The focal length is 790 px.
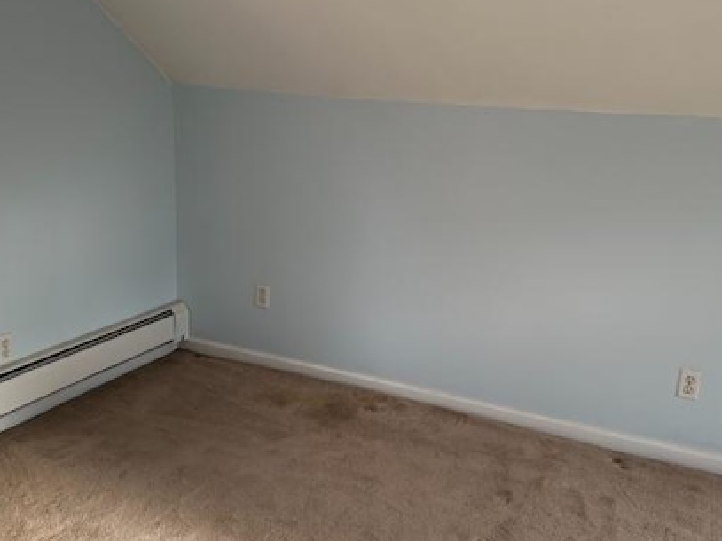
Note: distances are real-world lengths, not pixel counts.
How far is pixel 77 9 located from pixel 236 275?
1380 millimetres

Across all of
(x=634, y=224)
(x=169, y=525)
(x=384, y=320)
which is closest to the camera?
(x=169, y=525)

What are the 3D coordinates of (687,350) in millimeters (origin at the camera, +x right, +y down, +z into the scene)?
(1207, 296, 2965)

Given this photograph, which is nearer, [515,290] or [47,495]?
[47,495]

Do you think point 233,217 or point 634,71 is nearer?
point 634,71

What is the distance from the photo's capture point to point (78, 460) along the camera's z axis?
2852 mm

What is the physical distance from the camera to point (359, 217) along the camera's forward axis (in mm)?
3441

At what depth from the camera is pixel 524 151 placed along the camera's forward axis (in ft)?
10.1

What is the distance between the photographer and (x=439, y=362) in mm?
3427

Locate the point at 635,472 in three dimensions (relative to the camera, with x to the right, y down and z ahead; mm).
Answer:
(1017, 749, 2960)

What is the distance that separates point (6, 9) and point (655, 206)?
2.48 m

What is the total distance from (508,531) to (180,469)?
3.84 ft

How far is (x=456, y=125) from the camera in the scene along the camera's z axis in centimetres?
316

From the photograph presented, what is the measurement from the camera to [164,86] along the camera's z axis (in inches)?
145

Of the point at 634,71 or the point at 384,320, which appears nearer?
the point at 634,71

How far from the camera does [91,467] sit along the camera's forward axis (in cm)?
281

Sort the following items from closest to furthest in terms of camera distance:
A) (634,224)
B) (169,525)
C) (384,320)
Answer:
(169,525), (634,224), (384,320)

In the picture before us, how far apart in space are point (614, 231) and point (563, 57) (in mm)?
695

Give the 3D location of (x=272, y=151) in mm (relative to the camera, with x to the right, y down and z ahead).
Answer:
(-404, -540, 3553)

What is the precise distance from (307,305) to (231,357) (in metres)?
0.52

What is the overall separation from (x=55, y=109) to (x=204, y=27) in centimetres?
69

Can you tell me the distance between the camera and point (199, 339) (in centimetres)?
397

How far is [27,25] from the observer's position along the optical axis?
9.62ft
